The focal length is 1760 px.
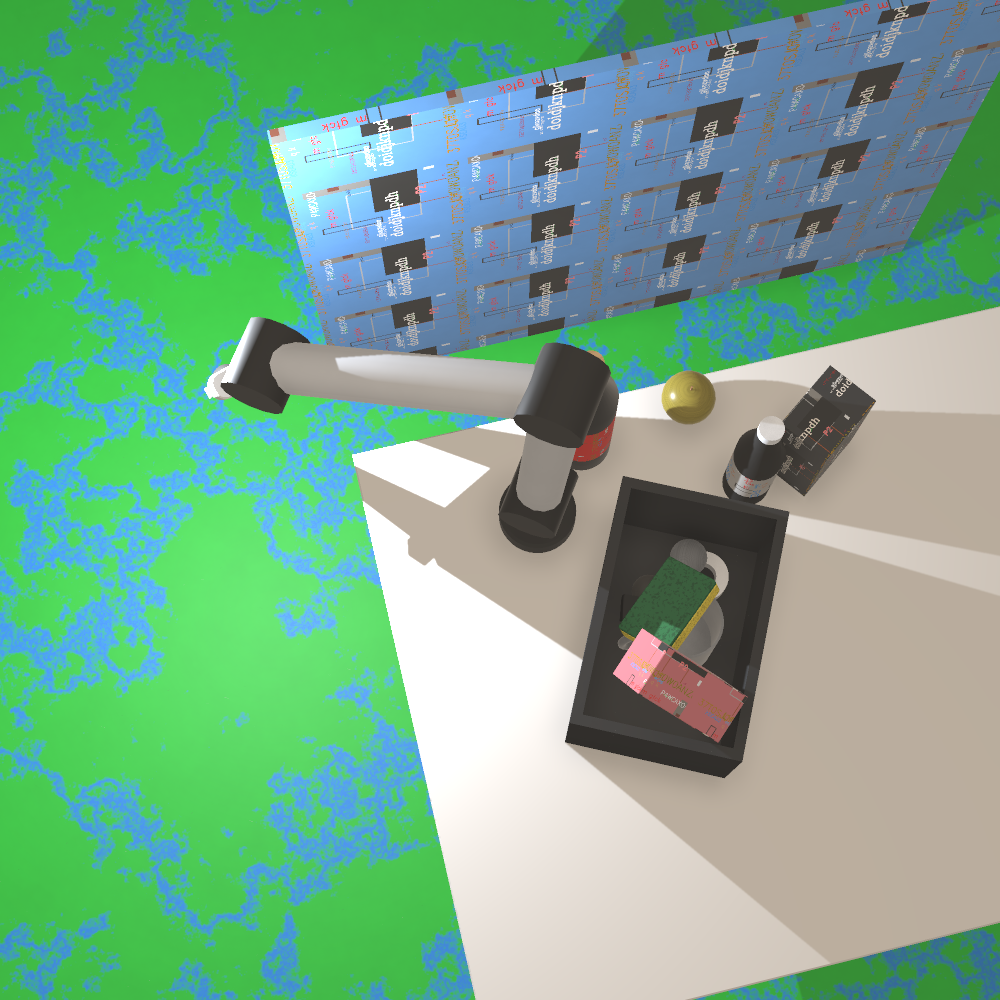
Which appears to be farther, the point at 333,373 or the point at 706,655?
the point at 706,655

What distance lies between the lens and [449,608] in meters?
2.207

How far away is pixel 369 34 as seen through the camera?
3167mm

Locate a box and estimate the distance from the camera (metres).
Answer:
(821, 428), 2.093 metres

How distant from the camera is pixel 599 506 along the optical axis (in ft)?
7.352

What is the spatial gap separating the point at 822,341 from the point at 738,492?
890mm

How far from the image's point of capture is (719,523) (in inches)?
83.90

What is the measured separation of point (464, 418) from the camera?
2.975 m

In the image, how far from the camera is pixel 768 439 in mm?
2022

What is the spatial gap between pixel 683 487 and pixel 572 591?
0.649 ft

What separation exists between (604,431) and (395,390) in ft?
1.269

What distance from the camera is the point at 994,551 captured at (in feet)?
7.295

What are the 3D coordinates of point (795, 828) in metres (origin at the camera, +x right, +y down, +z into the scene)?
(0.359, 0.399, 2.133)

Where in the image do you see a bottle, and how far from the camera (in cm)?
[755,462], 208.9 cm

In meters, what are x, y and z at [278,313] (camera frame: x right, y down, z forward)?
(-0.382, -0.322, 3.026)

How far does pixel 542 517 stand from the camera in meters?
2.100

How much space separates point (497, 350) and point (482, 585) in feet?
2.862

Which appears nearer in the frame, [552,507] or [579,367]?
[579,367]

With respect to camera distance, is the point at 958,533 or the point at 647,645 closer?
the point at 647,645
